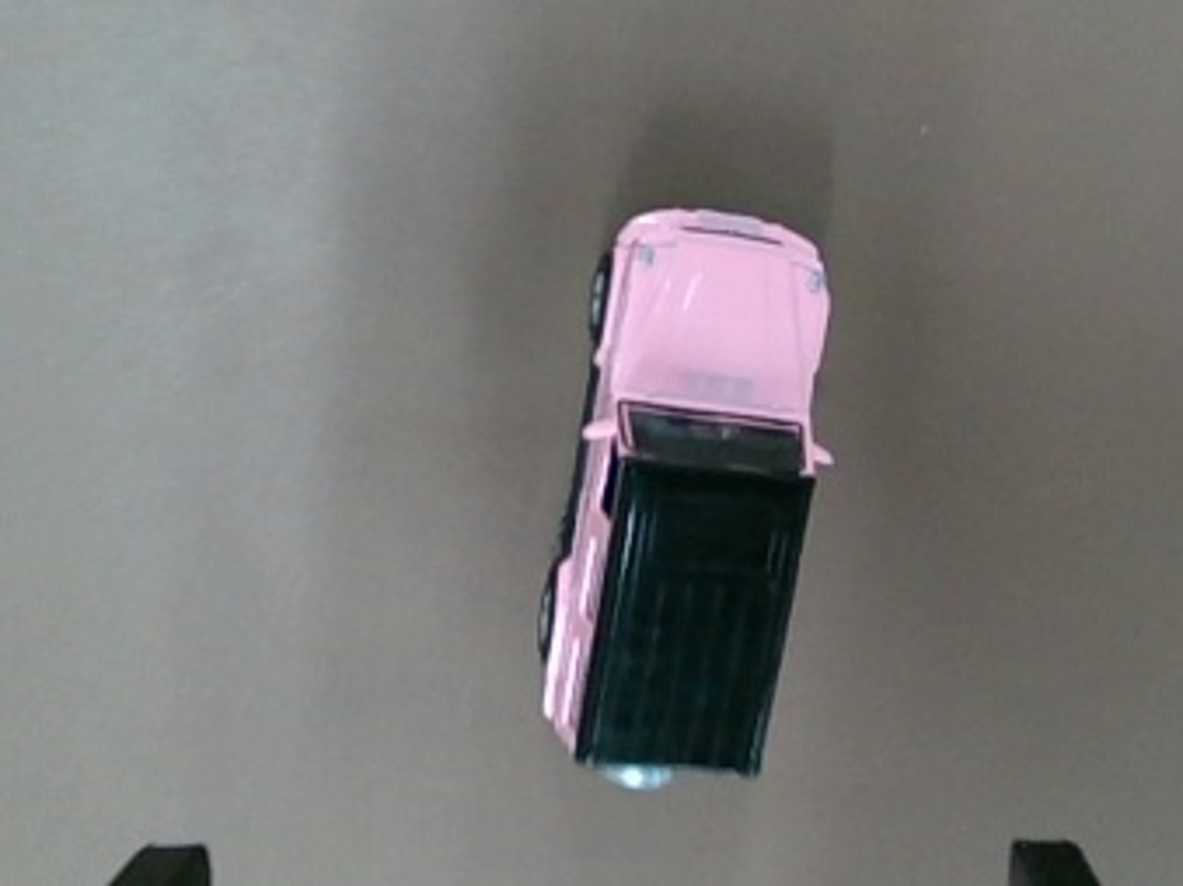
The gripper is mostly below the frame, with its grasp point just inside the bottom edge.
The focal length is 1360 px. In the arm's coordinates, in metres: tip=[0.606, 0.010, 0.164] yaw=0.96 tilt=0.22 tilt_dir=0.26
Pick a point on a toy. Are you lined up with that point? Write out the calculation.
Toy: at (689, 542)
Going straight down, the gripper lands at: (539, 471)
Error right in the picture ≈ 0.028 m
Error up in the picture ≈ -0.004 m
Picture right, in the arm's axes = (cos(yaw), sin(yaw)) = (cos(0.96), sin(0.96)) = (0.574, 0.819)
Picture up, in the arm's axes = (-sin(yaw), cos(yaw)) = (-0.819, 0.574)
Move = error right · picture right + error up · picture up = 0.028 · (0.574, 0.819) + (-0.004) · (-0.819, 0.574) = (0.019, 0.021) m
Target = tip + move = (0.606, 0.010) + (0.019, 0.021) = (0.625, 0.031) m
Distance to move = √(0.019² + 0.021²) = 0.028 m
Lined up (within 0.02 m)? 0.028 ≥ 0.02, so no
